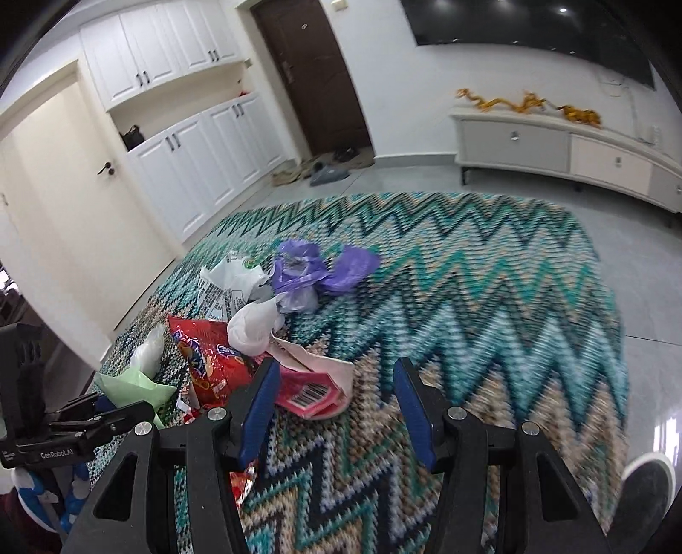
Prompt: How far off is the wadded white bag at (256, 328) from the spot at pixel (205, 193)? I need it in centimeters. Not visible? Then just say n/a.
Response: The 3D distance between the spot at pixel (205, 193) and the wadded white bag at (256, 328) comes to 209.1 centimeters.

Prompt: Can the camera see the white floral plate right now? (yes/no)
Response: No

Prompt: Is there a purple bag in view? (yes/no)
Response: Yes

